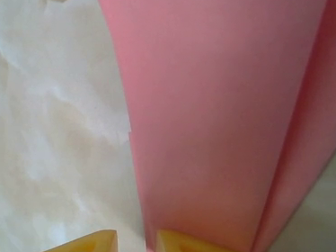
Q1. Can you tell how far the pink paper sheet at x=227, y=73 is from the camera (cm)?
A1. 7.0 cm

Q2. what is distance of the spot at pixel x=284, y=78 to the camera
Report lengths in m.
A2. 0.064 m

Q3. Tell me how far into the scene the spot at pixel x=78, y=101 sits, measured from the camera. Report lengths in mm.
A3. 101 mm

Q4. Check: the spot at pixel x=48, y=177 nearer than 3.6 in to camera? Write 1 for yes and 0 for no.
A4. 0

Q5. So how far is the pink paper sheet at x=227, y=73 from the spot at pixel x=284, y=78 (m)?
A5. 0.011 m

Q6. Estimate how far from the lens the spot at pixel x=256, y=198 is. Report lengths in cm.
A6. 7.4 cm

